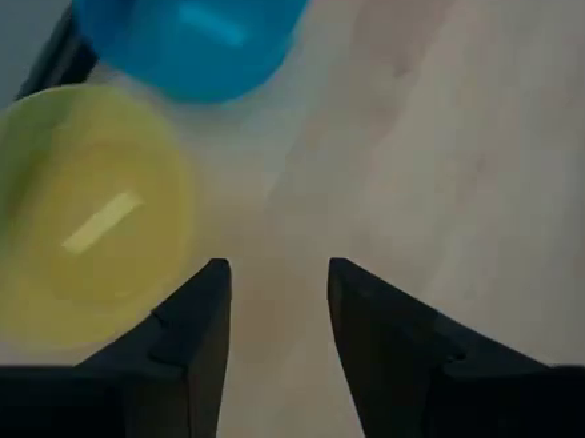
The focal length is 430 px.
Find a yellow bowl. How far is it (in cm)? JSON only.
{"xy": [72, 204], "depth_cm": 22.4}
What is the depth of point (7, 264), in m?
0.203
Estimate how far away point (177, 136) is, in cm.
23.0
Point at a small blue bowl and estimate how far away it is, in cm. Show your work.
Position in the image: (187, 20)
Endpoints: (80, 30), (292, 30)
Apparent span = 292 - 80 = 212 px
Physical span ~ 10.6 cm
Distance from the camera = focal length * physical span / apparent span = 430 * 10.6 / 212 = 21.5 cm
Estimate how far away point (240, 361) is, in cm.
20.5
